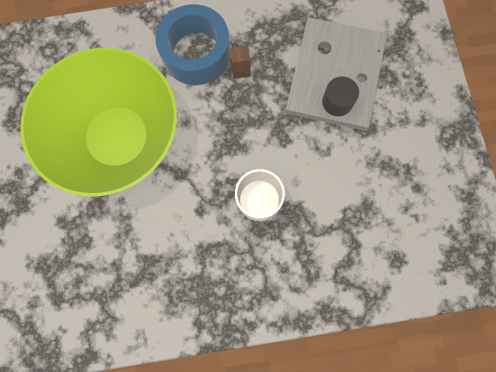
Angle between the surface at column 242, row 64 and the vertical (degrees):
1°
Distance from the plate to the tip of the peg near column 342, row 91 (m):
0.036 m
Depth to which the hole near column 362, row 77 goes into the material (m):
0.012 m
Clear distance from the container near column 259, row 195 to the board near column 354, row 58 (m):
0.112 m
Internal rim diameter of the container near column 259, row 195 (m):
0.063 m
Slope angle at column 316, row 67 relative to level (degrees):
0°
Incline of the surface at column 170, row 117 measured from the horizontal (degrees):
53°
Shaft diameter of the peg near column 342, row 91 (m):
0.048 m
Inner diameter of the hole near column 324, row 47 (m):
0.023 m
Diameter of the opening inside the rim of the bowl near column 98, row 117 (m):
0.209 m
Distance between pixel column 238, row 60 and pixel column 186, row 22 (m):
0.118 m
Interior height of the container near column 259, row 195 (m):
0.051 m
